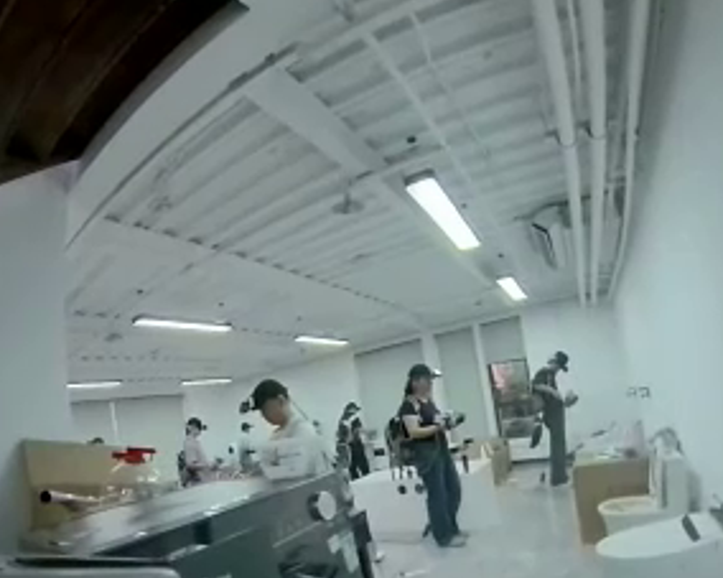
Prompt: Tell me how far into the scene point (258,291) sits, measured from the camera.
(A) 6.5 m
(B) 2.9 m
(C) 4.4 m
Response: (C)

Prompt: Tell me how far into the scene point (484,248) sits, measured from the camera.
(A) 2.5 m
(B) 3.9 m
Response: (B)

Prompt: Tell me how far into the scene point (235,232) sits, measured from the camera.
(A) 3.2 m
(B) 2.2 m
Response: (A)

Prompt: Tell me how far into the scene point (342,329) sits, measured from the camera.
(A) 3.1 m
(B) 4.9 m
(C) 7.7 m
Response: (B)

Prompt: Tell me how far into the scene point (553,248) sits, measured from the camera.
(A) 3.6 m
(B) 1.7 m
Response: (A)

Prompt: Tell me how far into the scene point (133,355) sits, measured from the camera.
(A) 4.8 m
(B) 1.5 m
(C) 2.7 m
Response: (A)

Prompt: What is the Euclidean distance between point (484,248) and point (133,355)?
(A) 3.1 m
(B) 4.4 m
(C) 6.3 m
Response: (B)

